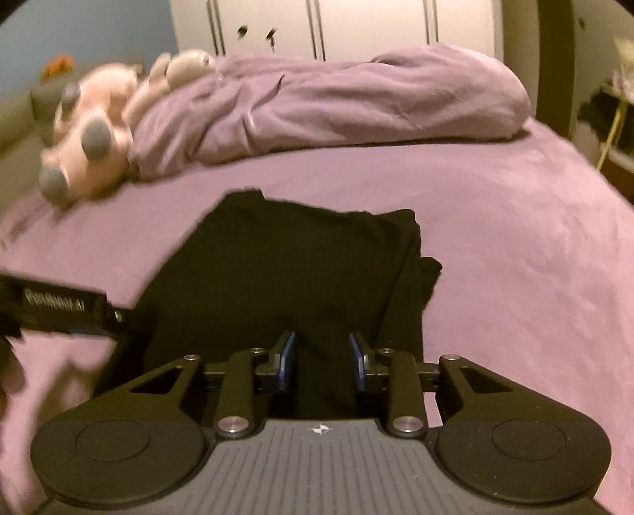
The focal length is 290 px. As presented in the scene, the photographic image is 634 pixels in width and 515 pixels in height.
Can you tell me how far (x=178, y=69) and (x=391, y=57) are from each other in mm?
589

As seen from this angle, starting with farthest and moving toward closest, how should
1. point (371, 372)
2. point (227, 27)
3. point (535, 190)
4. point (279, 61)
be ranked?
point (227, 27)
point (279, 61)
point (535, 190)
point (371, 372)

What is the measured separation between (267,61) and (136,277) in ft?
2.681

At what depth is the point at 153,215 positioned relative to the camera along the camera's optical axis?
0.435 metres

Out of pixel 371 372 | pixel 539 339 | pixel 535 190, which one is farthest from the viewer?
pixel 535 190

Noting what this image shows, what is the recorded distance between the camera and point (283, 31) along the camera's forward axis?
1643mm

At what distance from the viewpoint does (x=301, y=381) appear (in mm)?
143

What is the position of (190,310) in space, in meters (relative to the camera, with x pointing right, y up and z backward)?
(-0.092, -0.031, -0.195)

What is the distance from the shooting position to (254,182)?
454 mm

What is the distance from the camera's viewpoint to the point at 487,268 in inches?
9.30

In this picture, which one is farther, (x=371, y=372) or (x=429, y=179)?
(x=429, y=179)

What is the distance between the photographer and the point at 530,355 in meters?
0.162

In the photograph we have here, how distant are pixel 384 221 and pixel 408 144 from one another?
0.324m

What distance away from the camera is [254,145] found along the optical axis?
0.545 m

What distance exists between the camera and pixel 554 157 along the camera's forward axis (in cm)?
40.5

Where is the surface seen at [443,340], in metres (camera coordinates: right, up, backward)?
(0.087, -0.051, -0.189)

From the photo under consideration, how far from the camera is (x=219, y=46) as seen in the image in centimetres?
179.4

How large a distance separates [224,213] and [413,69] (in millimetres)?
494

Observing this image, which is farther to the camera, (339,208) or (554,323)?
(339,208)

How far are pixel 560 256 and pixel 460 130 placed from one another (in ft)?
1.159

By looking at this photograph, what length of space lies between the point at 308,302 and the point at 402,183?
262 millimetres

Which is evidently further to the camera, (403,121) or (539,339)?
(403,121)

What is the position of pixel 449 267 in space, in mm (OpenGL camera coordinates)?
(115, 0, -245)
